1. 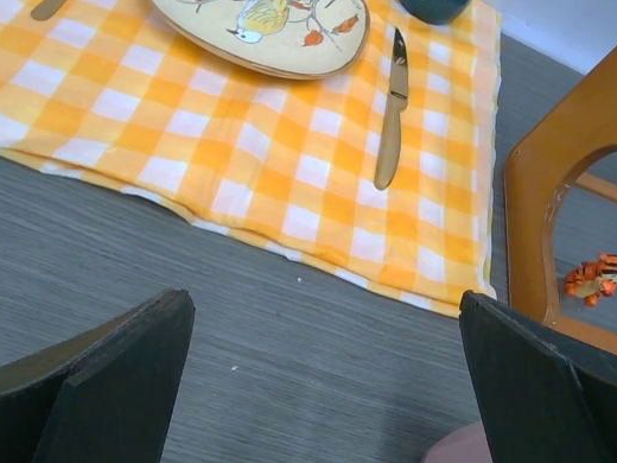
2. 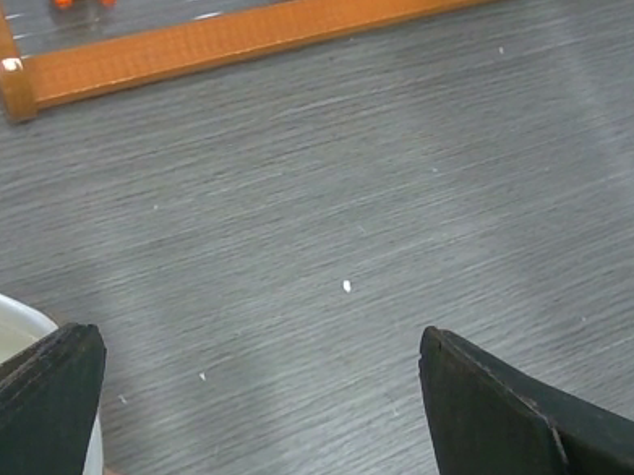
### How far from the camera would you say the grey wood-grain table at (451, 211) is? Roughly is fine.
332 millimeters

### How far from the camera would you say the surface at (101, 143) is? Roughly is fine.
280 millimeters

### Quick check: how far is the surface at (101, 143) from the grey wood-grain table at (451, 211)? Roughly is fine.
175 millimeters

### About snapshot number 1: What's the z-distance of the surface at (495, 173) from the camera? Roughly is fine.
424 millimeters

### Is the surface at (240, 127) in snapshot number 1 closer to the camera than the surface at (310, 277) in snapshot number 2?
No

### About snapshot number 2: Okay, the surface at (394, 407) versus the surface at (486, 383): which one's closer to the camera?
The surface at (486, 383)

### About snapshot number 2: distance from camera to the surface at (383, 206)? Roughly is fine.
320 millimeters

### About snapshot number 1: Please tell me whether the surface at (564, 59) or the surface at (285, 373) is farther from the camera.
The surface at (564, 59)

